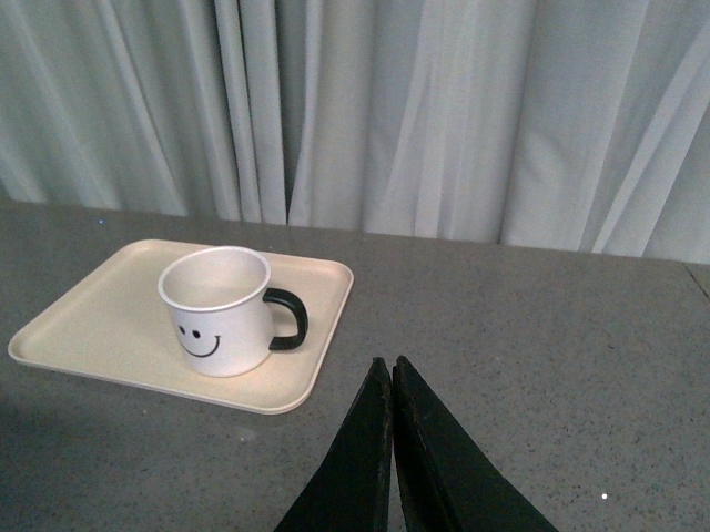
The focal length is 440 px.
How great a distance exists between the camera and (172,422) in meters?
0.358

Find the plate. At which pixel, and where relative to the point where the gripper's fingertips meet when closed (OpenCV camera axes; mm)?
(100, 320), offset (-278, 30, 364)

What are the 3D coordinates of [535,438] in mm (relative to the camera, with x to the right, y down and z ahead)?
(141, 131, 344)

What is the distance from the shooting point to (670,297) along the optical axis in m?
0.495

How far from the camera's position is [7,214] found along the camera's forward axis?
68.8 centimetres

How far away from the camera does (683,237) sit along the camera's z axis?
529mm

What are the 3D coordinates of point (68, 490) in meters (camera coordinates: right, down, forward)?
(-0.205, 0.156, 0.312)

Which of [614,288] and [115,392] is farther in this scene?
[614,288]

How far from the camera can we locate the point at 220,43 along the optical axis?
51.2 centimetres

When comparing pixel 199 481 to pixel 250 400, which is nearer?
pixel 199 481

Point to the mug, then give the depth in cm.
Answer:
(217, 311), 34.0 cm

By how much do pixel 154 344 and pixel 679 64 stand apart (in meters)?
0.567

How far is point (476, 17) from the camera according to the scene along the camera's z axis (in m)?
0.444

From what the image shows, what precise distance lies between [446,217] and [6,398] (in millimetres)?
508

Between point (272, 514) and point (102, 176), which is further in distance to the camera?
point (102, 176)

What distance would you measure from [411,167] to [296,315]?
266mm

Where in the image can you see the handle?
(291, 318)

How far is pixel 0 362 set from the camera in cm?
41.6

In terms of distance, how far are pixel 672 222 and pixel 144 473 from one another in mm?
607

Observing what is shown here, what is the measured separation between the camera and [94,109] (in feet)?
2.030
